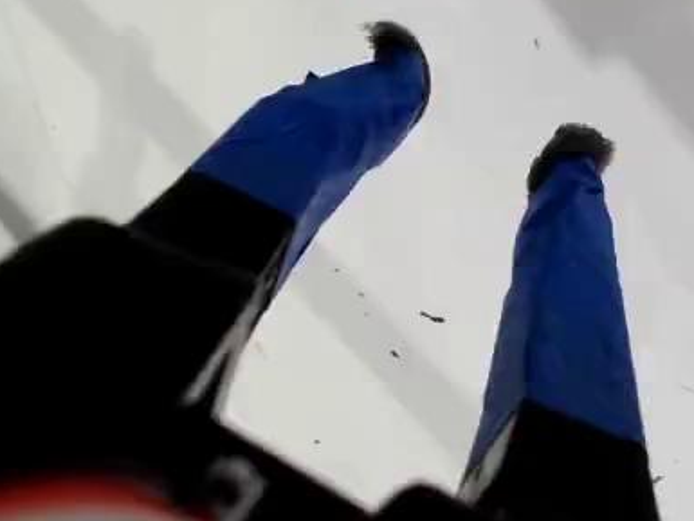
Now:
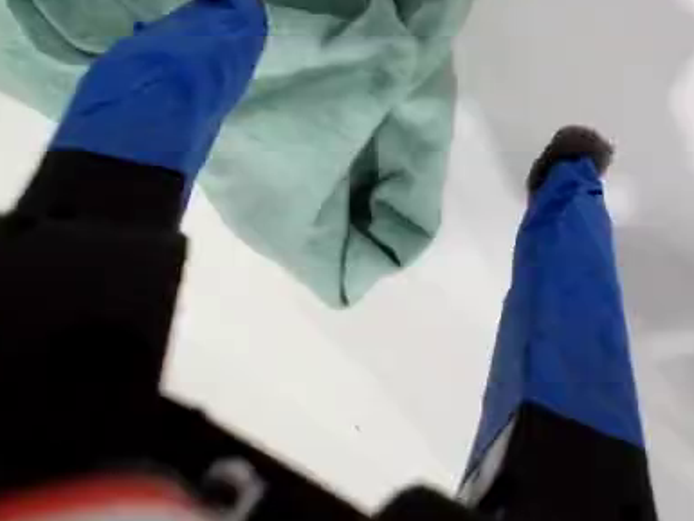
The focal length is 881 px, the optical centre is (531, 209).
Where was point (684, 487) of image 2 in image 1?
out of view
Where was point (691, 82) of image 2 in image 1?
out of view
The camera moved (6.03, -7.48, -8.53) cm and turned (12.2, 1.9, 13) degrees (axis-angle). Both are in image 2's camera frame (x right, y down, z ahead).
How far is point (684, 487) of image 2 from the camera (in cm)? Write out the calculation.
Match in image 1: out of view, so can't triangulate
Depth by eye: about 29.5 cm
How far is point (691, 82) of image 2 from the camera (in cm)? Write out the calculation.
Match in image 1: out of view, so can't triangulate
Depth by eye: about 23.9 cm
